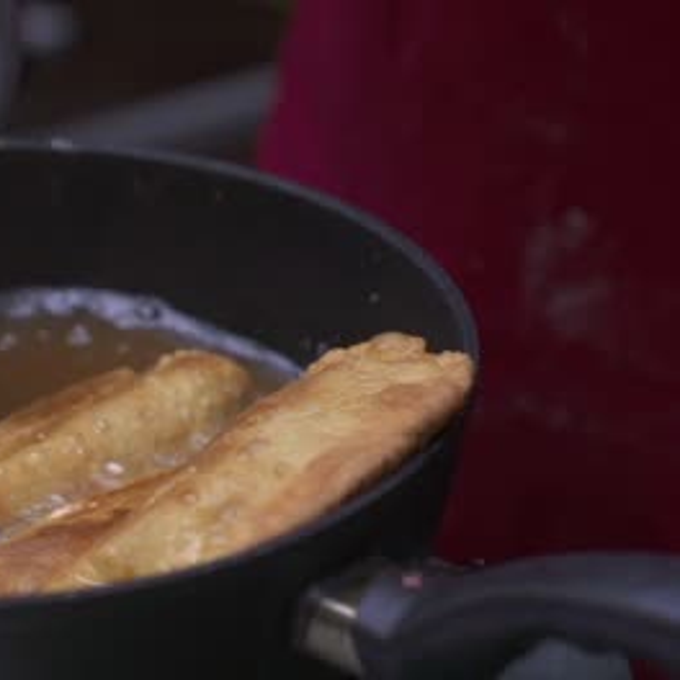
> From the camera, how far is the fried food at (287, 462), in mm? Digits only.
586
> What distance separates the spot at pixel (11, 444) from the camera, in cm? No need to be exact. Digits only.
67
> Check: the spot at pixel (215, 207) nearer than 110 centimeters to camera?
yes
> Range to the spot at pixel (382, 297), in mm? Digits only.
695
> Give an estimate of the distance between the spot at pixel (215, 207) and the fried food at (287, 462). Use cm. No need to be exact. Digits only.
18
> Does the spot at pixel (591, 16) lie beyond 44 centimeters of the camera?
yes
